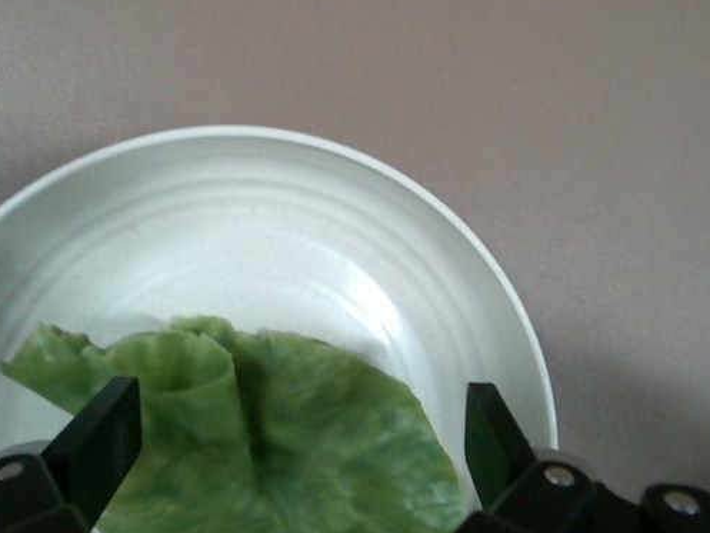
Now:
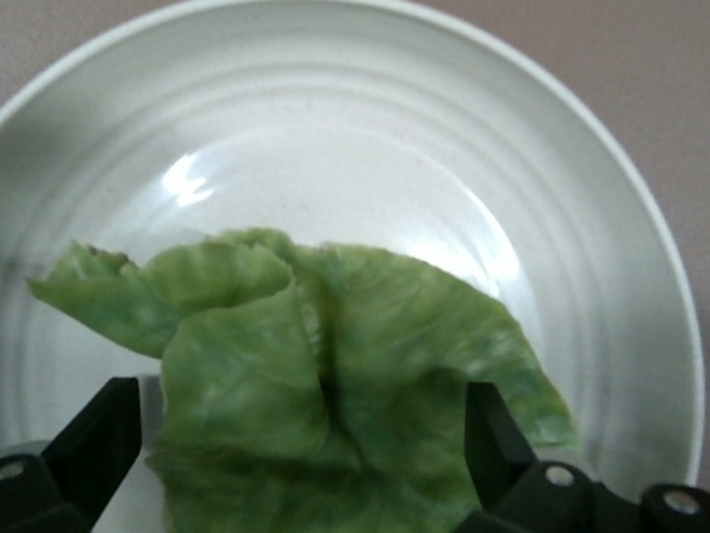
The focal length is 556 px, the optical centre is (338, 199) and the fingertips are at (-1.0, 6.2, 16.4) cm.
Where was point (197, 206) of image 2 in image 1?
[152, 293]
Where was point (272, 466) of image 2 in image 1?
[206, 525]
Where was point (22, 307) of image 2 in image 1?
out of view
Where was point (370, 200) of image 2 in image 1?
[301, 295]
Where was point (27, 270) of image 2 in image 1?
out of view
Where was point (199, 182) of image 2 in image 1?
[155, 272]
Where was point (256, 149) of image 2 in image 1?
[206, 247]
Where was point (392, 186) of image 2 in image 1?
[319, 282]
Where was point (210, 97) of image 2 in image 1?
[170, 203]
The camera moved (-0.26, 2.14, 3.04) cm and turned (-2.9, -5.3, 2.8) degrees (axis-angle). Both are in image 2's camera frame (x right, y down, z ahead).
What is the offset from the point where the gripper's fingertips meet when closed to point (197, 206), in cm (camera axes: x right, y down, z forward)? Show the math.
In image 1: (152, 293)
Lens distortion: small
Without the rotation = (152, 293) rotated by (2.9, 5.3, -2.8) degrees = (213, 270)
Disparity in y = 270 − 206 = 64 px
Pixels from centre = 270 − 199 = 71 px
Depth = (focal length × move down − pixels from centre × move ahead) / disparity = (556 × 2.14 − 71 × 3.04) / 64 = (1189.84 − 215.84) / 64 = 974 / 64 = 15.2 cm
Right of the camera = (x − centre x) × depth / focal length = (197 − 338) × 15.2 / 556 = -3.9 cm
Down from the camera = (y − centre y) × depth / focal length = (206 − 199) × 15.2 / 556 = 0.2 cm
Offset = (right, down, depth) − fingertips = (-3.9, 0.2, 15.2) − (-1.0, 6.2, 16.4) = (-2.9, -6.0, -1.2) cm
Between the fingers? no
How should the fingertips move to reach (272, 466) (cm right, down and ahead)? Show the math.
In image 1: (206, 525)
Lens distortion: small, but there's too little parallax to triangulate reliably
Depth ≈ 13.3 cm
Right of the camera = (x − centre x) × depth / focal length = (272 − 338) × 13.3 / 556 = -1.6 cm
Down from the camera = (y − centre y) × depth / focal length = (466 − 199) × 13.3 / 556 = 6.4 cm
Offset = (right, down, depth) − fingertips = (-1.6, 6.4, 13.3) − (-1.0, 6.2, 16.4) = (-0.6, 0.2, -3.1) cm
Between the fingers? maybe
